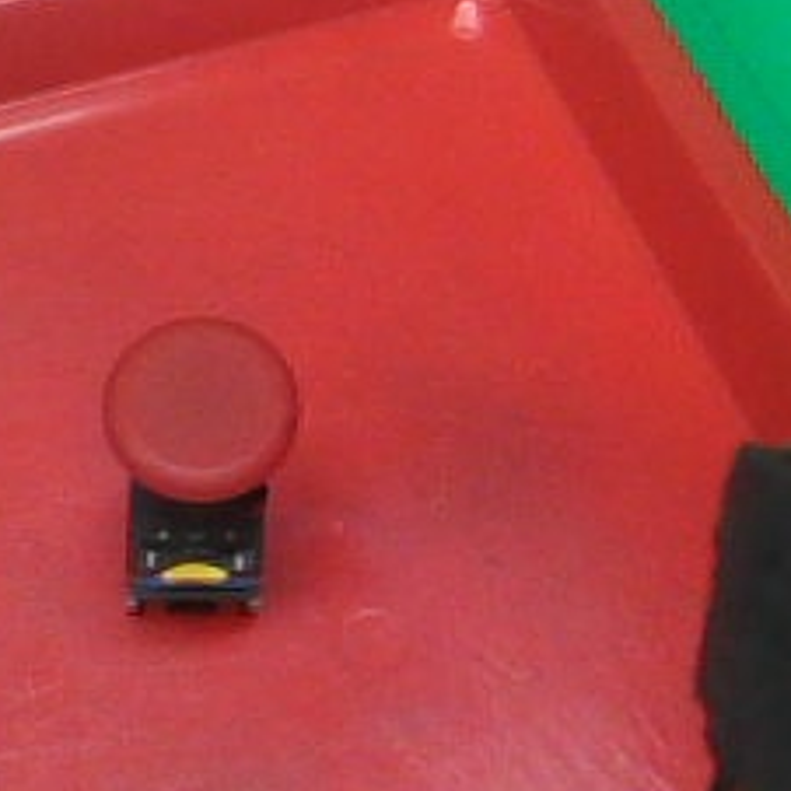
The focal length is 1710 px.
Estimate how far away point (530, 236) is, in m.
0.446
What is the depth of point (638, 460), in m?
0.409
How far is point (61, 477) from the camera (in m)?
0.398
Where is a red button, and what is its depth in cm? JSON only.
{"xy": [197, 407], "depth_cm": 32.8}
